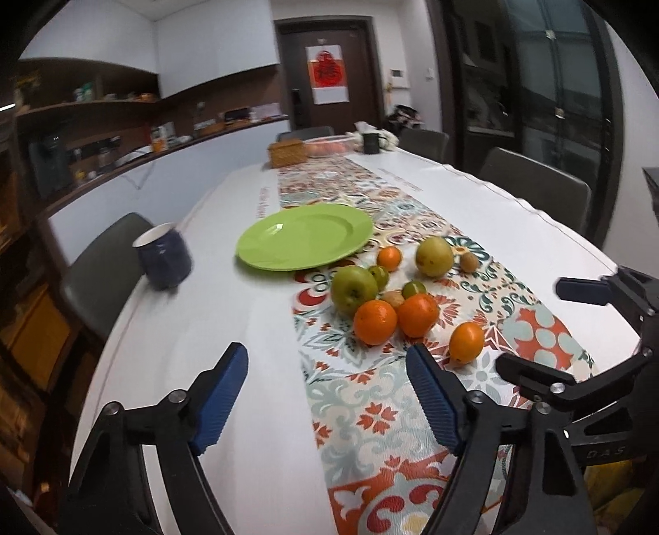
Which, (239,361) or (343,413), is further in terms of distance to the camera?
(343,413)

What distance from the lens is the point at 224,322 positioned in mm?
279

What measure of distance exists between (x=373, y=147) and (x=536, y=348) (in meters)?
1.037

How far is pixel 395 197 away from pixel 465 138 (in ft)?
6.066

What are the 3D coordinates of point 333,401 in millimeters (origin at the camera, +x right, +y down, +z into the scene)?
(6, 99, 189)

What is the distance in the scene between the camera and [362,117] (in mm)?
2243

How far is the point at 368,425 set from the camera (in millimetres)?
167

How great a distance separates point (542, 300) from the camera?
23.0cm

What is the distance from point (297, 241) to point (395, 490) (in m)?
0.362

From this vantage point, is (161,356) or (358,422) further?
(161,356)

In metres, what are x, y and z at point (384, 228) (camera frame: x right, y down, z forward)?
(0.098, -0.087, 0.414)

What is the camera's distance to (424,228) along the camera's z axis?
398 millimetres

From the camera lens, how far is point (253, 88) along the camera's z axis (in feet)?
5.668

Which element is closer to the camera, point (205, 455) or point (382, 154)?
point (205, 455)

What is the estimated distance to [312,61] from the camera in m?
1.802

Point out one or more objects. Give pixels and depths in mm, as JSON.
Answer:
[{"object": "fruit", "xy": [375, 322], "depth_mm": 212}, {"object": "dark blue mug", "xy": [164, 254], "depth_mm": 312}, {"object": "plate", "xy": [304, 237], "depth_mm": 411}]

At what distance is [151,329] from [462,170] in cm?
235.8

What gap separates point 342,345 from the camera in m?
0.235
